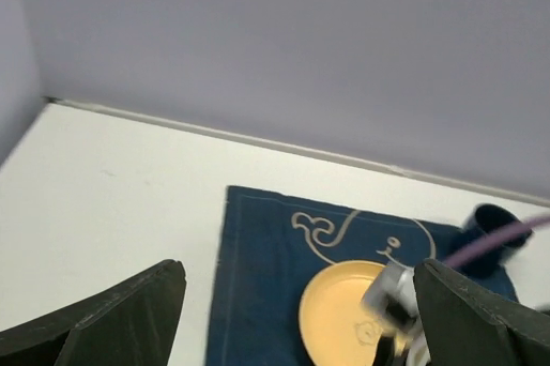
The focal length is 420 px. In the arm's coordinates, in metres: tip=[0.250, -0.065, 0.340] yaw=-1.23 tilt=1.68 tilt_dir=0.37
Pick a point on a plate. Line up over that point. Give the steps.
Plate: at (340, 331)
Where the gripper would land: below the picture
Offset right in the picture ≈ 0.123 m
Offset up in the picture ≈ 0.176 m
Picture right, in the arm's axes = (cos(yaw), sin(yaw)) = (cos(-1.23), sin(-1.23)) = (0.334, -0.942)
Picture up, in the arm's axes = (-sin(yaw), cos(yaw)) = (0.942, 0.334)
Move = offset right × picture right + offset up × picture up = 0.123 × (0.334, -0.942) + 0.176 × (0.942, 0.334) = (0.207, -0.057) m
New position = tip + move = (0.250, -0.065) + (0.207, -0.057) = (0.457, -0.122) m
Distance to move = √(0.207² + (-0.057)²) = 0.215 m
Lined up before the move (within 0.02 m)? 0.215 ≥ 0.02, so no
